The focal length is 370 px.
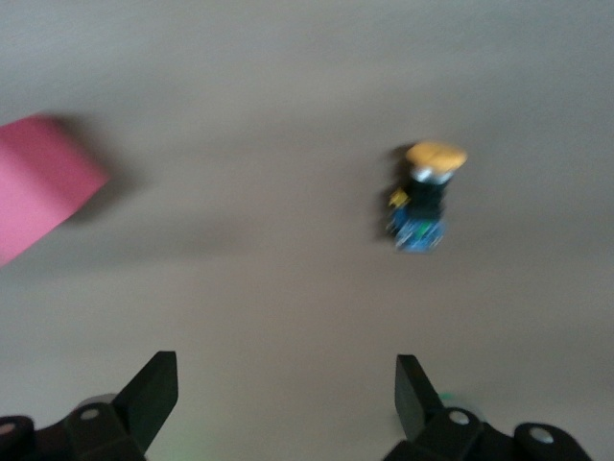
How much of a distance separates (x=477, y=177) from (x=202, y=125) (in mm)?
219

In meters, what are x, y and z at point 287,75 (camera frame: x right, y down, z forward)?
(-0.015, -0.108, 0.251)

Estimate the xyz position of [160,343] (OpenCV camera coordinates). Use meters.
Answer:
(-0.141, 0.102, 0.348)

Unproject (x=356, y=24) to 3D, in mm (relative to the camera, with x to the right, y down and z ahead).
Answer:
(30, -137, 241)

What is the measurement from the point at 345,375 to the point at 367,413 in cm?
7.5

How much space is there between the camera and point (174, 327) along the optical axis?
341 mm

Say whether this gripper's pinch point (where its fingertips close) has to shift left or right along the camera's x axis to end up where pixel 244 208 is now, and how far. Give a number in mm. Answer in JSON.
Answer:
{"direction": "left", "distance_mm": 42}

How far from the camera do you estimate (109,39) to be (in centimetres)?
22.8

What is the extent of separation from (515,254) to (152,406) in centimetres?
33.4

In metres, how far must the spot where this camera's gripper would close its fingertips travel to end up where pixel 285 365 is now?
0.229

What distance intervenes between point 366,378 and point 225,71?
0.332 meters

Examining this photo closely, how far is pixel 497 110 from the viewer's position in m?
0.280

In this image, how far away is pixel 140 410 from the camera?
0.119m

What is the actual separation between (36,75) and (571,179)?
40.7 cm

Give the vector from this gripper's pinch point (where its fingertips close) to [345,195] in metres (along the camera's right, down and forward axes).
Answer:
(0.039, -0.094, 0.134)

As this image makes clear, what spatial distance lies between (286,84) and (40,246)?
227 millimetres

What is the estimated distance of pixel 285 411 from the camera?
1.364 ft

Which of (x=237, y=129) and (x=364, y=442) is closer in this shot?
(x=237, y=129)

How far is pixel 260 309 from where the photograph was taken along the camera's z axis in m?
0.343

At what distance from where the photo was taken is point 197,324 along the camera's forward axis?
343 millimetres

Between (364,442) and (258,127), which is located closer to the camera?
(258,127)

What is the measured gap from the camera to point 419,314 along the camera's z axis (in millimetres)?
369

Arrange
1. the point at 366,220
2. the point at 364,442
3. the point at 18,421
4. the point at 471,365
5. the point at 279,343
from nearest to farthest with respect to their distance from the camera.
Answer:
1. the point at 18,421
2. the point at 366,220
3. the point at 279,343
4. the point at 471,365
5. the point at 364,442

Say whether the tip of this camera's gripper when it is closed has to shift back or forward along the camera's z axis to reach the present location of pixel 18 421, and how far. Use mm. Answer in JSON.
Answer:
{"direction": "back", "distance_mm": 64}

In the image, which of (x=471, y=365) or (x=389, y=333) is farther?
(x=471, y=365)

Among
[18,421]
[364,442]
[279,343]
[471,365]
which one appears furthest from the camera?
[364,442]

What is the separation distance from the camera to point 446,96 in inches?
10.64
